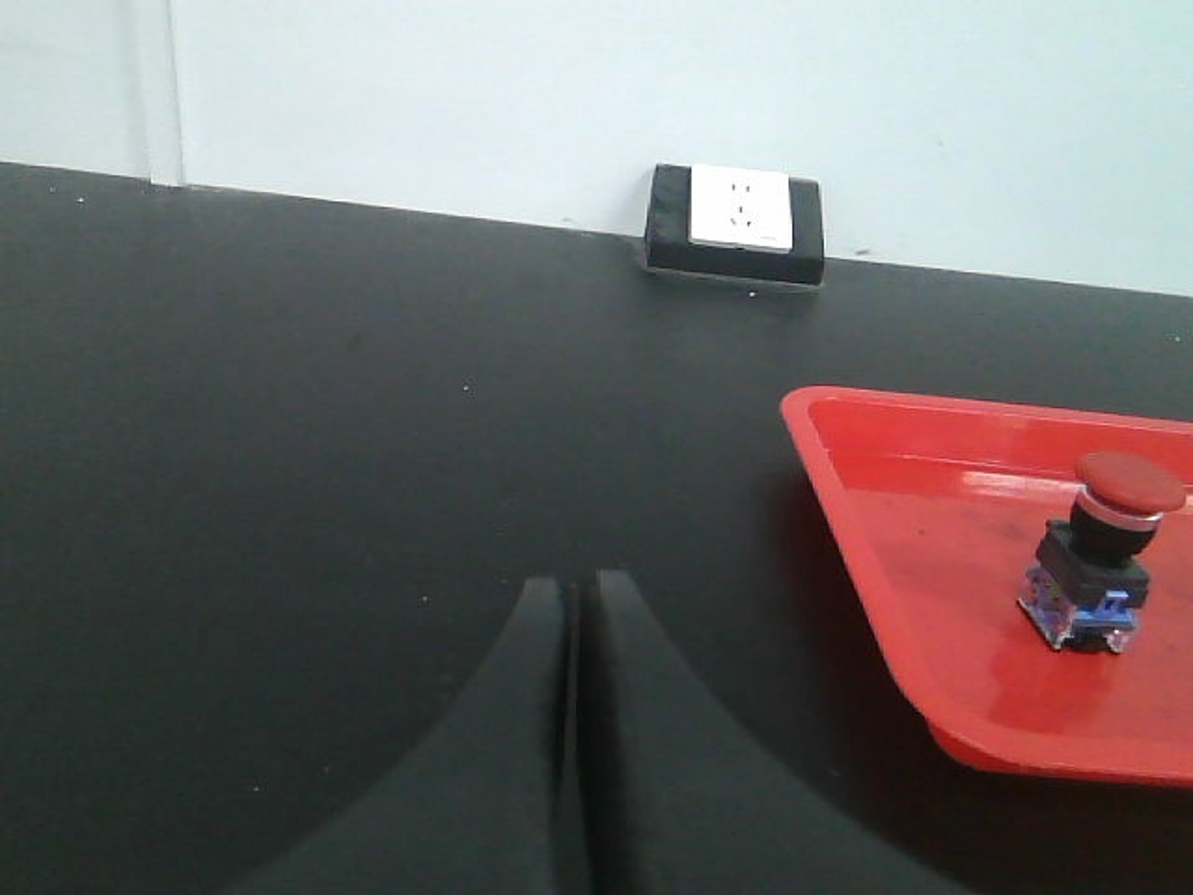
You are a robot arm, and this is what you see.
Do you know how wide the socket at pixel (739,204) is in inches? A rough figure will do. ~3 inches.
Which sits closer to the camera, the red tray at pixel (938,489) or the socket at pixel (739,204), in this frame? The red tray.
